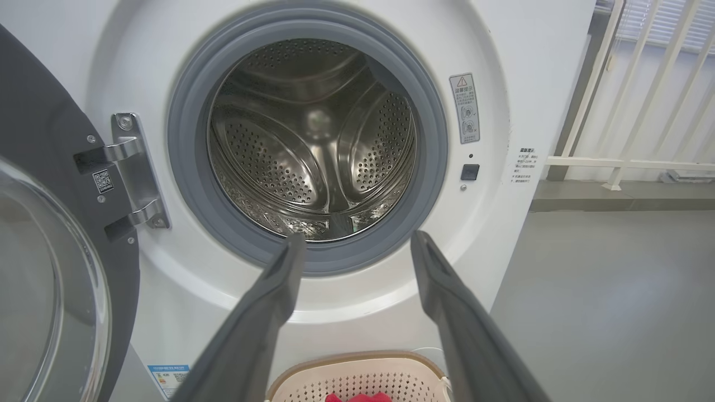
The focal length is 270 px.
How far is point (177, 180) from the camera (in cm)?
30.3
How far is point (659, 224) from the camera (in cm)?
112.4
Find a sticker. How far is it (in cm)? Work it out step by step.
Pixel: (464, 109)
Edges: (460, 74), (472, 142)
Size in pixels = √((472 - 460)² + (142 - 74)²) = 69 px
Actual size ≈ 8.1 cm
Depth = focal length · actual size / size in pixels = 270 · 8.1 / 69 = 31.7 cm
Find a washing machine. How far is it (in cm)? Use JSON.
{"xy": [503, 44], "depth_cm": 26.8}
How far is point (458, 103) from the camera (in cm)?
30.5
